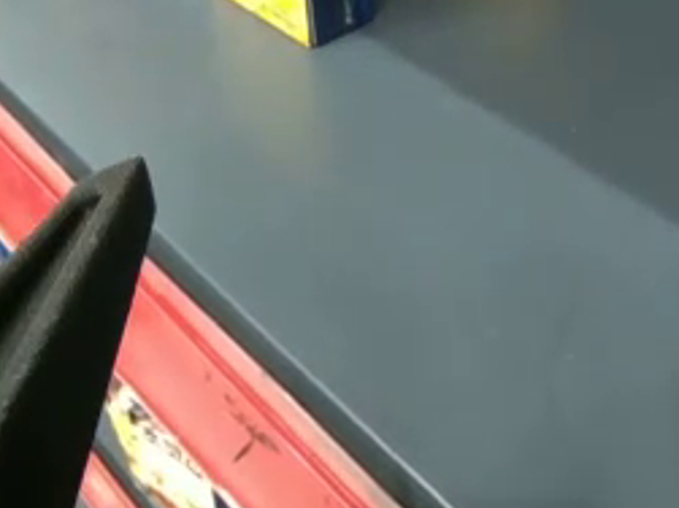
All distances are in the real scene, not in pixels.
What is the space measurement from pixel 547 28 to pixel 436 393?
0.19 meters

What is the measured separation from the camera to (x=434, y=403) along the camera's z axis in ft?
0.81

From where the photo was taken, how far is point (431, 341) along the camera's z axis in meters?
0.26

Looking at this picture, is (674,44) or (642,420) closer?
(642,420)

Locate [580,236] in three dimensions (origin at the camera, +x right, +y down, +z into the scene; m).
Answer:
(0.080, -0.006, 0.288)

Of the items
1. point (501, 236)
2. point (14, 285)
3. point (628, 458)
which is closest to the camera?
point (14, 285)

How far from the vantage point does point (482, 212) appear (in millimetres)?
297

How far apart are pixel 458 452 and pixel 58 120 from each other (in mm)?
198

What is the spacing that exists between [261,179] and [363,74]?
0.07 m

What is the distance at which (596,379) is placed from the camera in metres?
0.25

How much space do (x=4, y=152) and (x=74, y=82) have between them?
0.124 feet

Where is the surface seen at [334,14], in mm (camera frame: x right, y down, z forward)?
(-1, -99, 365)

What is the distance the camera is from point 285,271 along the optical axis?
0.928 feet

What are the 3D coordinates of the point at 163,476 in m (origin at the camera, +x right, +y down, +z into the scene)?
(-0.118, 0.152, 0.632)

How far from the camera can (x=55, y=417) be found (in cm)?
9.5

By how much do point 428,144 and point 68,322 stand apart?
238mm

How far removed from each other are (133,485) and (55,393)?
62.5 cm

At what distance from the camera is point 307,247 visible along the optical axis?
0.29m

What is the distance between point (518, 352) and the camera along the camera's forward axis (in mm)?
257

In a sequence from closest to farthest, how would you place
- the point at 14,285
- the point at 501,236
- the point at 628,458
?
the point at 14,285 < the point at 628,458 < the point at 501,236

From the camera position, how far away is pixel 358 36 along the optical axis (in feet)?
1.22

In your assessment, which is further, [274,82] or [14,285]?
[274,82]
